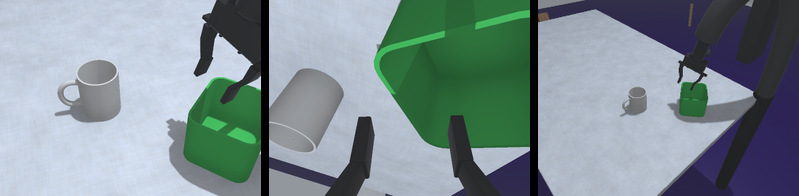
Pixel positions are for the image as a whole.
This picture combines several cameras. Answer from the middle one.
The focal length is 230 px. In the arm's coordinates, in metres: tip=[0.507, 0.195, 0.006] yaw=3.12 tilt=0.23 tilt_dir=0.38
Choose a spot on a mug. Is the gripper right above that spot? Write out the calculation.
Mug: pixel (302, 111)
Spot straight below the gripper: (432, 35)
Error right in the image ≈ -0.136 m
Error up in the image ≈ -0.079 m
Image right, in the arm's axes = (cos(yaw), sin(yaw)) = (cos(3.12), sin(3.12)) = (-1.000, 0.022)
Image up, in the arm's axes = (-sin(yaw), cos(yaw)) = (-0.022, -1.000)
Move = error right × image right + error up × image up = -0.136 × (-1.000, 0.022) + (-0.079) × (-0.022, -1.000) = (0.138, 0.076) m
Target = tip + move = (0.507, 0.195) + (0.138, 0.076) = (0.645, 0.271) m
Distance to move = √(0.138² + 0.076²) = 0.158 m
Lined up (within 0.02 m)? 0.158 ≥ 0.02, so no
